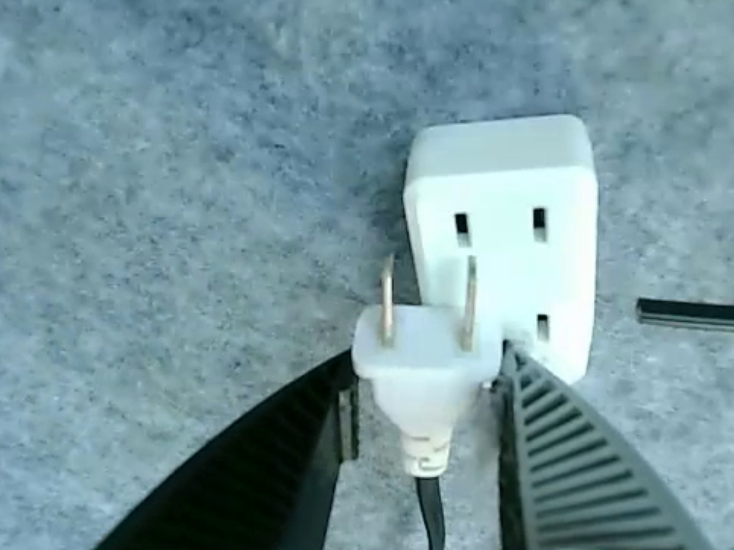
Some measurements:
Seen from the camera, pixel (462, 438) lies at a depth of 16.6 centimetres.
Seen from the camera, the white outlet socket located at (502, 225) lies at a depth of 11.3 centimetres.
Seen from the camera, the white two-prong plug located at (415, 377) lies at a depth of 12.0 centimetres.
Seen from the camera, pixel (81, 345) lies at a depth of 16.4 centimetres.
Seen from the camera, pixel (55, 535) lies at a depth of 21.4 centimetres.
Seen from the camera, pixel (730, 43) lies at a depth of 10.6 centimetres.
